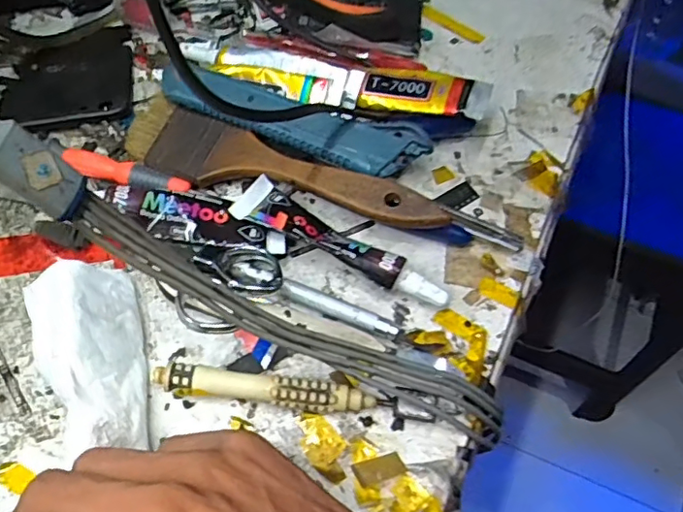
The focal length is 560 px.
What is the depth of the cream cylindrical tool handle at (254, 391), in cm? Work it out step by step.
Edge pixels: (151, 375), (386, 402)
Physical size ≈ 10.1 cm
Apparent size = √((386 - 151)² + (402 - 375)²) = 237 px
Distance from the camera = focal length · physical size / apparent size = 560 · 10.1 / 237 = 23.9 cm
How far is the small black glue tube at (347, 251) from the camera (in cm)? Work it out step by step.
Edge pixels: (241, 194), (450, 295)
Physical size ≈ 11.2 cm
Apparent size = √((450 - 241)² + (295 - 194)²) = 232 px
Distance from the camera = focal length · physical size / apparent size = 560 · 11.2 / 232 = 27.0 cm
